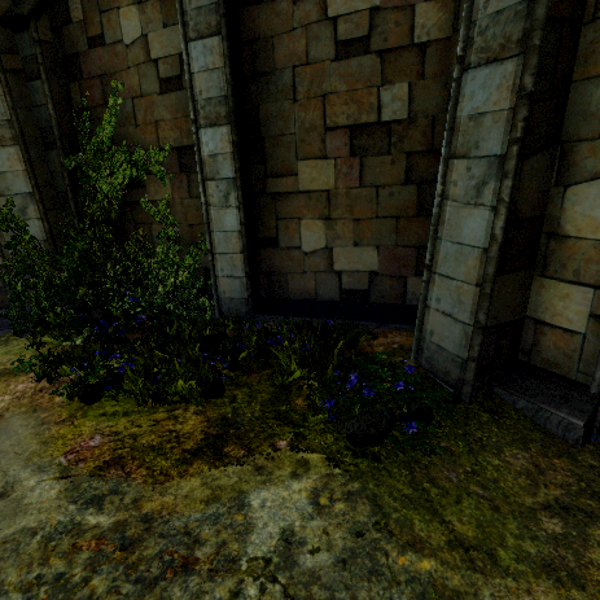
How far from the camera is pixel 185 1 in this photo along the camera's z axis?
603 cm

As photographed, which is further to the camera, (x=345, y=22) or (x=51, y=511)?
(x=345, y=22)

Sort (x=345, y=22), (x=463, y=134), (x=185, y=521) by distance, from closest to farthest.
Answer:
(x=185, y=521) → (x=463, y=134) → (x=345, y=22)

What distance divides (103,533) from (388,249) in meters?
5.08

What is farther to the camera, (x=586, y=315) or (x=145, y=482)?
(x=586, y=315)

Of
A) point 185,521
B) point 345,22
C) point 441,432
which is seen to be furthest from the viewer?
point 345,22

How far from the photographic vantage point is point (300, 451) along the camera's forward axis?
3.79 m

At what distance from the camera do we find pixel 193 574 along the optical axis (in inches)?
106

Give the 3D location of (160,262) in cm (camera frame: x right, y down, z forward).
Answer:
(-262, -68, 766)

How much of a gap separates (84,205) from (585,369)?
8508 mm

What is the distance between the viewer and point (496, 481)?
11.5 feet

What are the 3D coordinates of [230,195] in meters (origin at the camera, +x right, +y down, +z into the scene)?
(-1.12, -1.63, 6.58)

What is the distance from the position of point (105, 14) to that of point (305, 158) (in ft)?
14.2

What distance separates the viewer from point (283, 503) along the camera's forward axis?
10.6 ft

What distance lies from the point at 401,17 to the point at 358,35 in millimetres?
567

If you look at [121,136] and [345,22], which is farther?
[121,136]

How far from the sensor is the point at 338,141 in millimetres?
6273

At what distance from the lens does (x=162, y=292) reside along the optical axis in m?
7.62

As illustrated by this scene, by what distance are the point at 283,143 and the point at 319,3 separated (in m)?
1.82

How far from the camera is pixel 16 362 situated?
6191mm

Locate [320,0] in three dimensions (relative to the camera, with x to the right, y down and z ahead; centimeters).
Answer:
(26, -405, 591)

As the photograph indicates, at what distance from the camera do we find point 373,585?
2.62 meters

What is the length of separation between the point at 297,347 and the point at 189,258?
302cm
